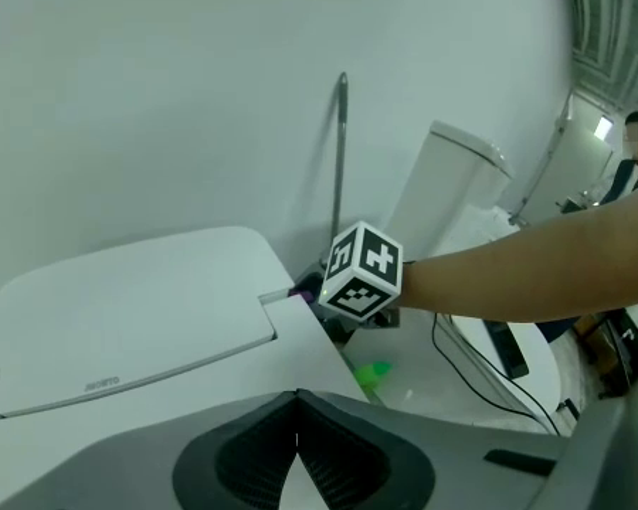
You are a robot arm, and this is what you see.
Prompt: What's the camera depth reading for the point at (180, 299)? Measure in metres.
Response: 0.187

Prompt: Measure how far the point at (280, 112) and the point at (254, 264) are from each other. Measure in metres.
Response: 0.367

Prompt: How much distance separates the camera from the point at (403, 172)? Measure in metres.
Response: 0.754

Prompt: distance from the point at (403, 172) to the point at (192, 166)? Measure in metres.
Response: 0.676

